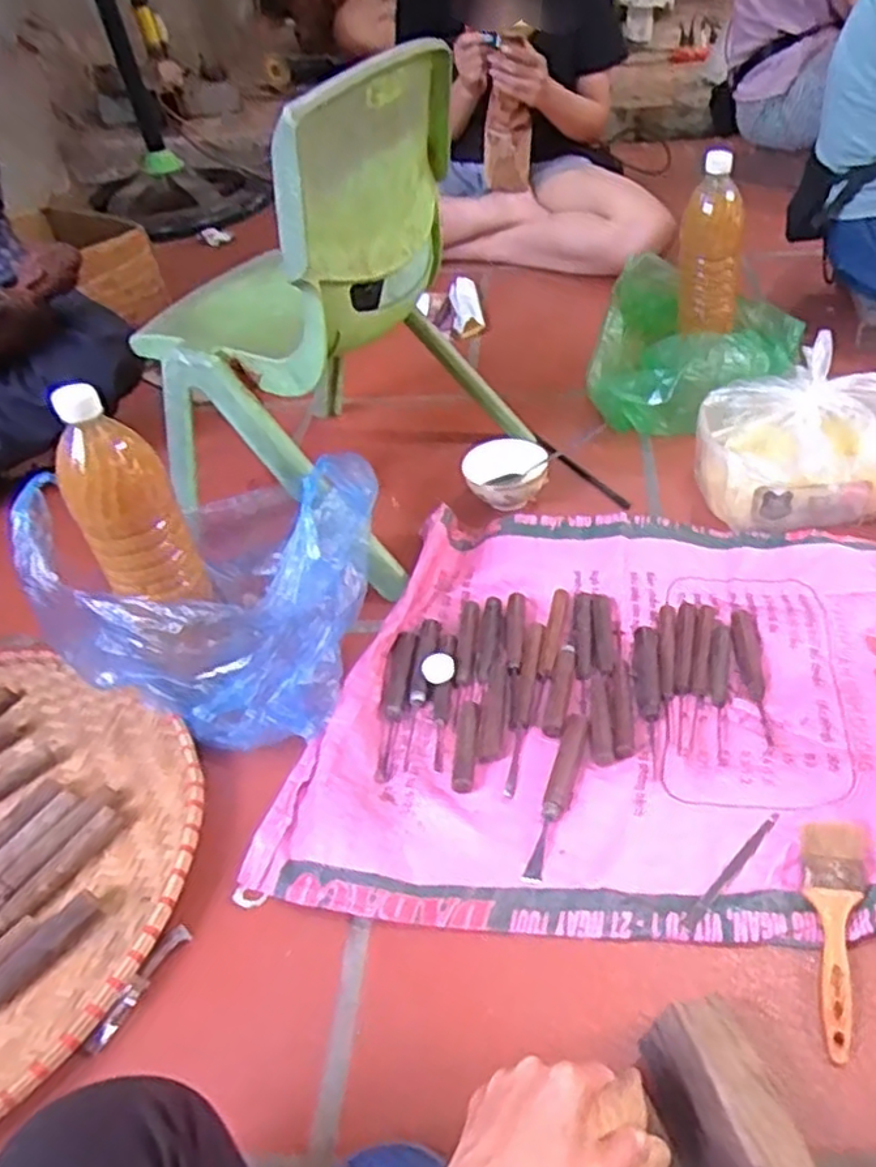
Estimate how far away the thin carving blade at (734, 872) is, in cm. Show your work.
Edges: (777, 814), (685, 927)
Real span: about 12.0 cm
Span in the image = sqrt((777 - 685)^2 + (927 - 814)^2) = 146 px
Focal length: about 820 px
Depth = focal length * real span / span in the image = 820 * 12.0 / 146 = 67.4 cm
